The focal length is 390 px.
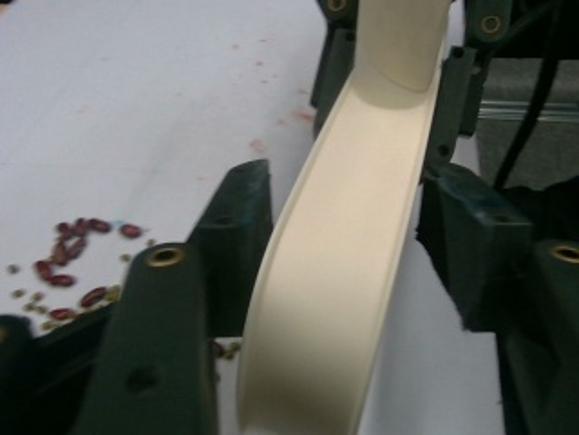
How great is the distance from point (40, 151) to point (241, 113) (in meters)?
0.157

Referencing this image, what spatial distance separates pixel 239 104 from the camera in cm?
31.9

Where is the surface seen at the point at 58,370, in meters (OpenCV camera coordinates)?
(-0.040, 0.026, 0.071)

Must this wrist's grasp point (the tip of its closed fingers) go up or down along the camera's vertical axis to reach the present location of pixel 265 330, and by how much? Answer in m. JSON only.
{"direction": "down", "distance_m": 0.027}

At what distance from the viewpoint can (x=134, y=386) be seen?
0.177ft

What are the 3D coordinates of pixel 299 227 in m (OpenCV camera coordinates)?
(0.002, 0.002, 0.088)

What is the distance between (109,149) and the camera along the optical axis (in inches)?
12.13

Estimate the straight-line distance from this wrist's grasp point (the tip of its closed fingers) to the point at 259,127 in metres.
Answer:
0.205

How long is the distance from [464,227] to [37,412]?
0.279ft

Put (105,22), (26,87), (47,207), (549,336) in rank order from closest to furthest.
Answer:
1. (549,336)
2. (47,207)
3. (26,87)
4. (105,22)

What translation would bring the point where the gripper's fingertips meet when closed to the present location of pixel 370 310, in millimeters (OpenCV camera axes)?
(3, 25, -24)

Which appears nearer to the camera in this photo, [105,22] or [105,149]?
[105,149]

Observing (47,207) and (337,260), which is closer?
(337,260)

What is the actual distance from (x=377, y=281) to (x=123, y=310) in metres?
0.050

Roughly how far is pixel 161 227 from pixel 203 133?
86 millimetres

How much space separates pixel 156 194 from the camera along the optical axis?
10.74 inches

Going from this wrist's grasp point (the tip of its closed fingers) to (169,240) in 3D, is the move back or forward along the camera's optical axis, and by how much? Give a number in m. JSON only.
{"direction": "forward", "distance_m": 0.145}

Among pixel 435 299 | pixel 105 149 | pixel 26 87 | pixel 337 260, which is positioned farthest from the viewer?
pixel 26 87

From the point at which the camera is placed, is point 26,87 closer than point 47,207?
No

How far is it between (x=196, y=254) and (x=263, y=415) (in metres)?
0.041

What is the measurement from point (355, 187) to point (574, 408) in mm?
63

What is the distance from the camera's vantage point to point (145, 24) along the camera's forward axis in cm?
42.0

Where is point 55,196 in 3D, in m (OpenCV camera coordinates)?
(-0.161, -0.014, 0.287)

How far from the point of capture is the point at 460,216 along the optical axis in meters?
0.084

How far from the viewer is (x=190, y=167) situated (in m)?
0.284

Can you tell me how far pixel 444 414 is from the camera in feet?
0.554

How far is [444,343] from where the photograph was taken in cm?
18.6
